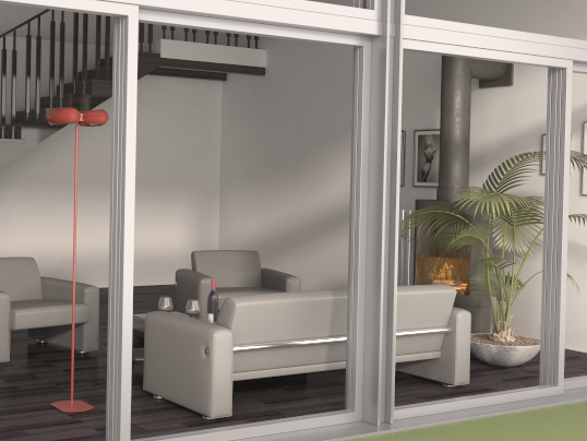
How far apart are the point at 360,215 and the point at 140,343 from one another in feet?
8.13

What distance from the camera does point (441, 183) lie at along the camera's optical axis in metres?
8.77

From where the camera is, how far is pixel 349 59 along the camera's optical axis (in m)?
10.8

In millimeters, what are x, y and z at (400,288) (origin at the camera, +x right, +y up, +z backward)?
(692, -441, -6385)

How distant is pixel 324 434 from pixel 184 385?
3.02ft

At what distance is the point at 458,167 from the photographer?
28.5 ft

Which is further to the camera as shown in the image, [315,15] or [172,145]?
[172,145]

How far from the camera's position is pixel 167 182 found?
12392 millimetres

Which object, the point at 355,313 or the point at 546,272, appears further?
the point at 546,272

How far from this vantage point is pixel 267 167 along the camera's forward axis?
39.4ft

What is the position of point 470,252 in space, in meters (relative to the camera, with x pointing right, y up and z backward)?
(1.52, -0.27, -8.52)

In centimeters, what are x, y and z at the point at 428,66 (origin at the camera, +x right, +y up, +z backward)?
(134, 155, -980)

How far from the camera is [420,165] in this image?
9.88 metres

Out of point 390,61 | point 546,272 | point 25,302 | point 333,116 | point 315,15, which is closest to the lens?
point 315,15

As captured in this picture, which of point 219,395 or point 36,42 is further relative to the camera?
point 36,42

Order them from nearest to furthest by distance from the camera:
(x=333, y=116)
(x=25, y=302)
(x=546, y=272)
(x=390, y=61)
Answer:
(x=390, y=61) < (x=546, y=272) < (x=25, y=302) < (x=333, y=116)

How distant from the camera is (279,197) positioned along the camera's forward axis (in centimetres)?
1181

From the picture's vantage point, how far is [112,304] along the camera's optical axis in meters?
4.67

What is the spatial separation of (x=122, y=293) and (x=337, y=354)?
6.56 feet

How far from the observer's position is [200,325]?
5628 millimetres

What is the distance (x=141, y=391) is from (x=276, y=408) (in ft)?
3.09

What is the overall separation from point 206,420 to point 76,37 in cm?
614

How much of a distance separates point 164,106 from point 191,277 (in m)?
4.35
